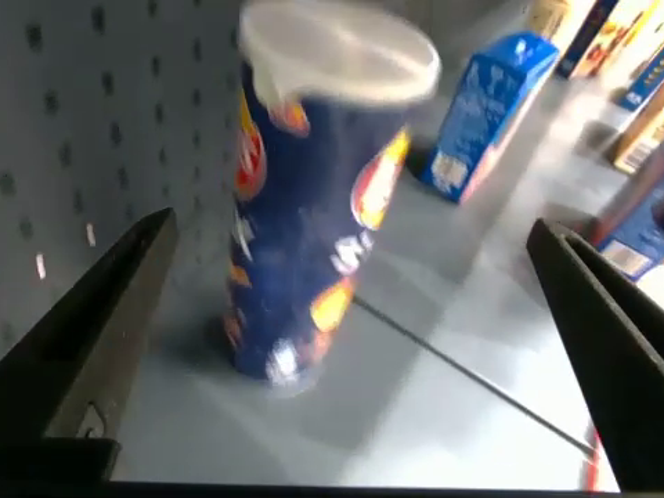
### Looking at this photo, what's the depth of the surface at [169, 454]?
The depth is 21.8 cm.

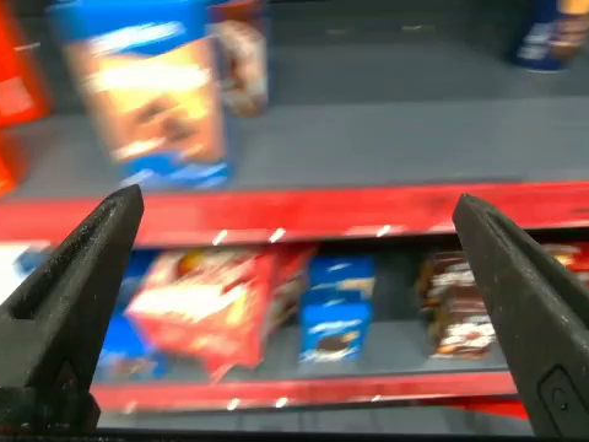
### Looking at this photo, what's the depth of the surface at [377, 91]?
The depth is 44.5 cm.

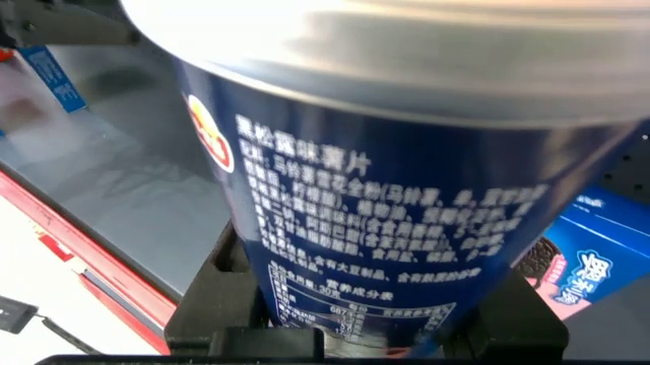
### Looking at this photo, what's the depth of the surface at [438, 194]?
The depth is 4.2 cm.

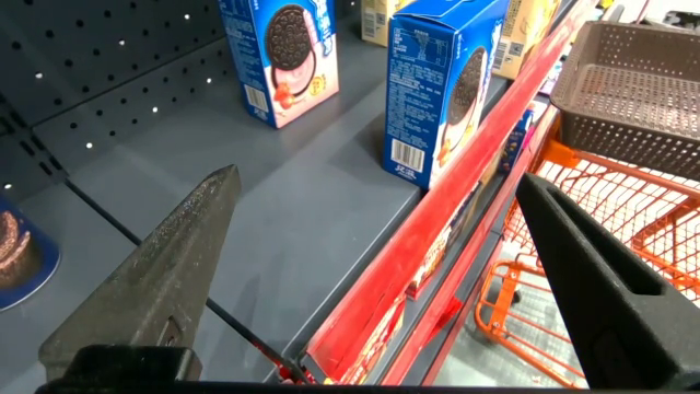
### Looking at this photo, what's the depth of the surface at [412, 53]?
The depth is 24.0 cm.

